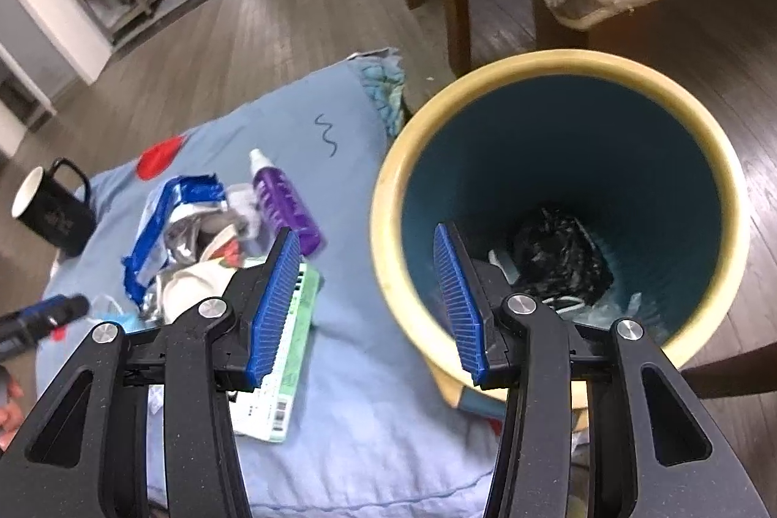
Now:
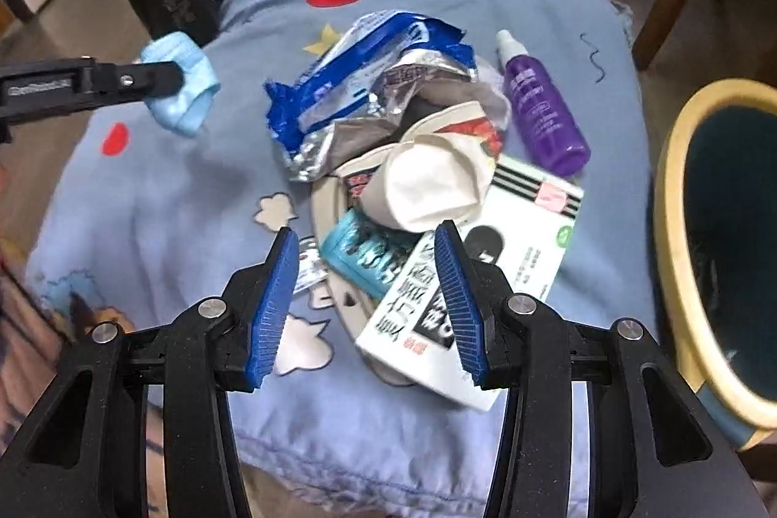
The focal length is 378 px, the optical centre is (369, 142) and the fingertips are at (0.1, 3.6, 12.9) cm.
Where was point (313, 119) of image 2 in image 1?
[149, 275]
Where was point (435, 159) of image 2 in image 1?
[190, 287]
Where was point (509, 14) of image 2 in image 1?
[265, 128]
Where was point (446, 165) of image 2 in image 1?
[196, 288]
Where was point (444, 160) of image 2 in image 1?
[195, 285]
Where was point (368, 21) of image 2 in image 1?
[155, 195]
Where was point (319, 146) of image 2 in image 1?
[156, 293]
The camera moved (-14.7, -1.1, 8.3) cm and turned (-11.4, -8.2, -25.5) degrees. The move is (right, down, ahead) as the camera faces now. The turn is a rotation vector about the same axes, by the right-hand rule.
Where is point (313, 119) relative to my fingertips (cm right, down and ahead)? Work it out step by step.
In image 1: (149, 275)
Lens distortion: too large to triangulate
Estimated depth ≈ 24.2 cm
Right of the camera = (x − centre x) × depth / focal length = (313 − 369) × 24.2 / 378 = -3.6 cm
Down from the camera = (y − centre y) × depth / focal length = (119 − 142) × 24.2 / 378 = -1.5 cm
Offset = (right, down, depth) − fingertips = (-3.6, -1.5, 24.2) − (0.1, 3.6, 12.9) = (-3.7, -5.1, 11.3) cm
Between the fingers? no
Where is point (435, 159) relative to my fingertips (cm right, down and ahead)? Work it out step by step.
In image 1: (190, 287)
Lens distortion: too large to triangulate
Estimated depth ≈ 17.9 cm
Right of the camera = (x − centre x) × depth / focal length = (435 − 369) × 17.9 / 378 = 3.1 cm
Down from the camera = (y − centre y) × depth / focal length = (159 − 142) × 17.9 / 378 = 0.8 cm
Offset = (right, down, depth) − fingertips = (3.1, 0.8, 17.9) − (0.1, 3.6, 12.9) = (3.0, -2.8, 5.0) cm
Between the fingers? no
